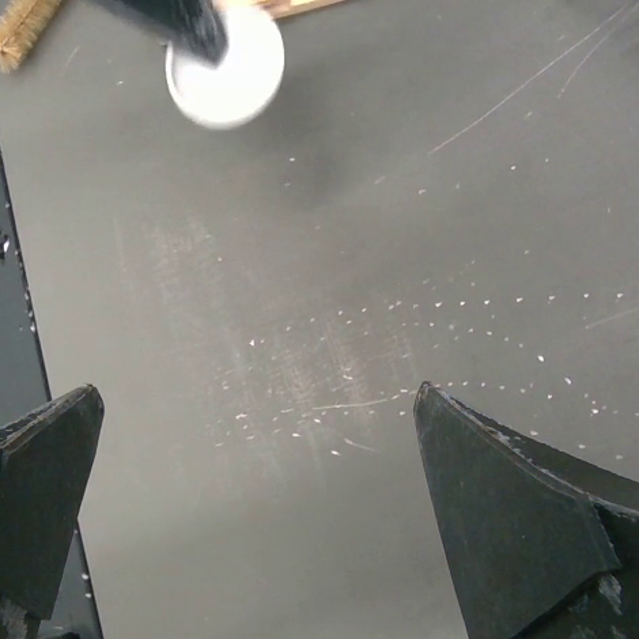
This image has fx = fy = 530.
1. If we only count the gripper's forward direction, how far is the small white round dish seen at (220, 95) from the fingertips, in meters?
around 0.145 metres
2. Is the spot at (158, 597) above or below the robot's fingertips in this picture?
below
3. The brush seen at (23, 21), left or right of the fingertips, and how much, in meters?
left by 0.172 metres
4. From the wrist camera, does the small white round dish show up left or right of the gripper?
left
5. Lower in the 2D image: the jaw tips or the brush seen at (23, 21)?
the jaw tips
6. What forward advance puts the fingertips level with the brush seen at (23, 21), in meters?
around 0.332 metres
